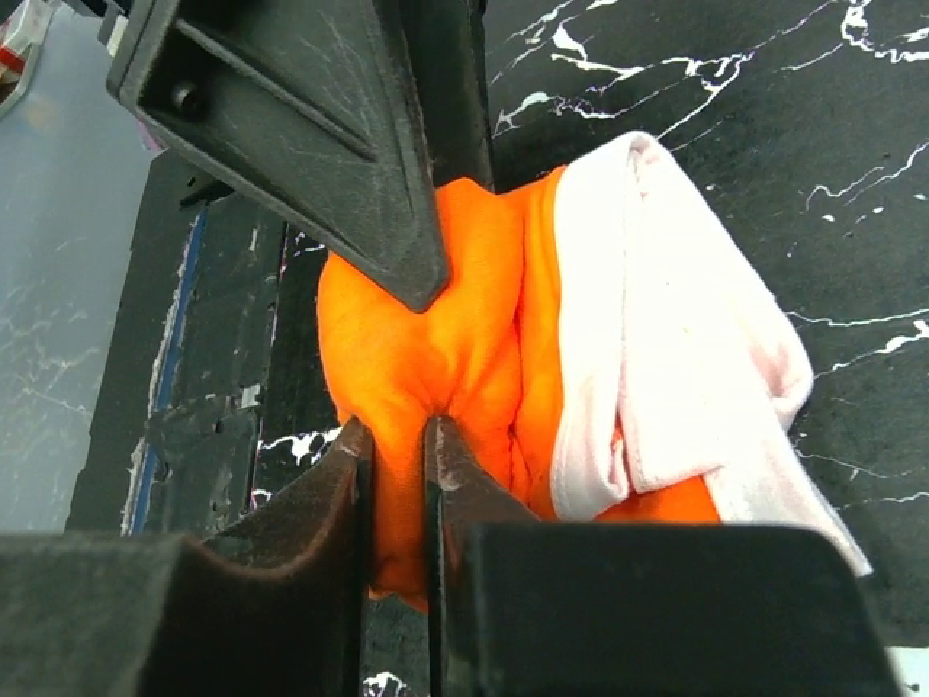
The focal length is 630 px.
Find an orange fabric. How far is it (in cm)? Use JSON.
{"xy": [460, 362], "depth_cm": 14.2}
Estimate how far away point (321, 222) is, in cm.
14.5
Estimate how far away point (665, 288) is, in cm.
13.9
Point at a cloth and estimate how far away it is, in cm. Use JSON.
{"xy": [601, 349], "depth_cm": 13.4}
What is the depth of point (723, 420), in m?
0.121
